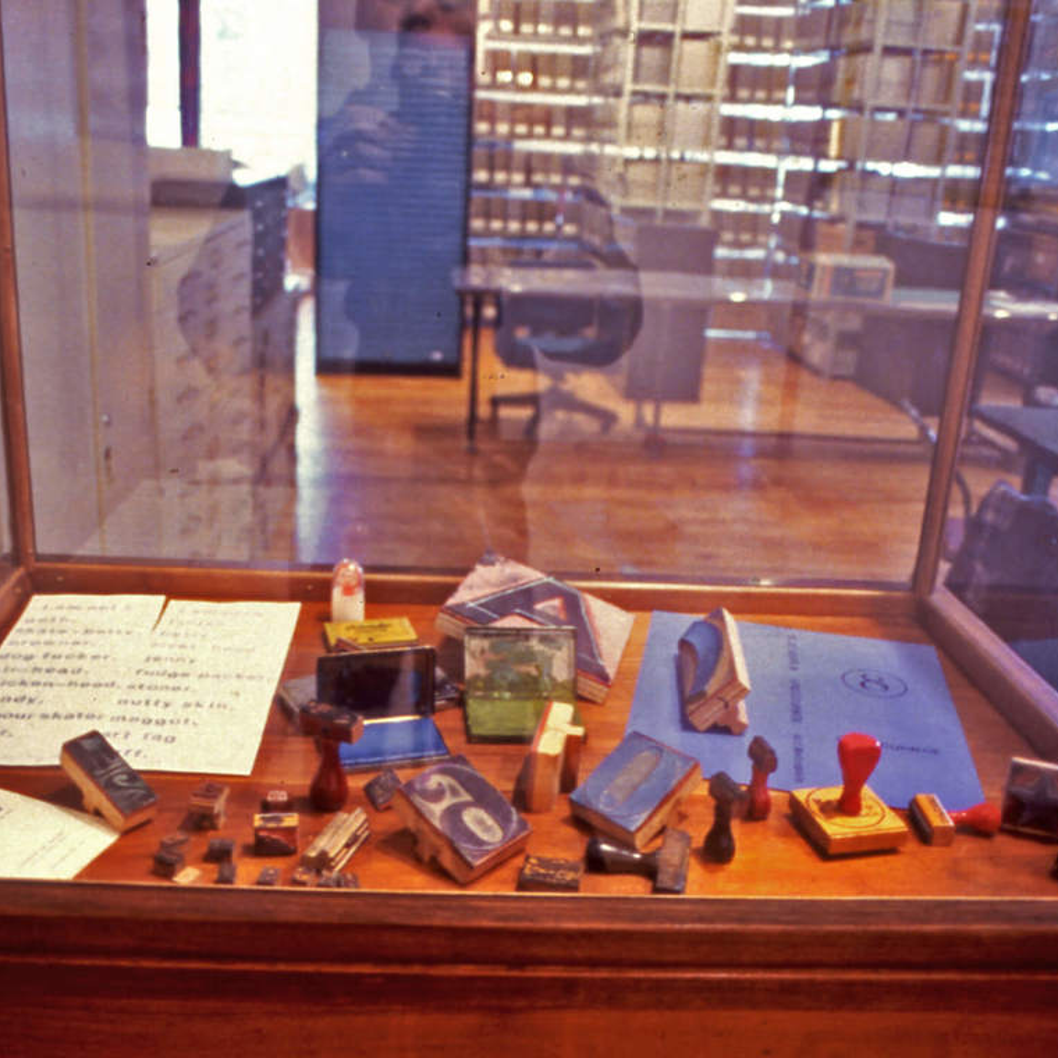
What's the z-distance of the wooden block stamp at column 461, row 820 from the camera? (Unit: cm) -> 80.1
need width of the wooden block stamp at column 461, row 820
(Unit: cm) -> 5.8
Depth reading at the blue book cover at column 820, row 710? (Unit: cm) -> 94.9
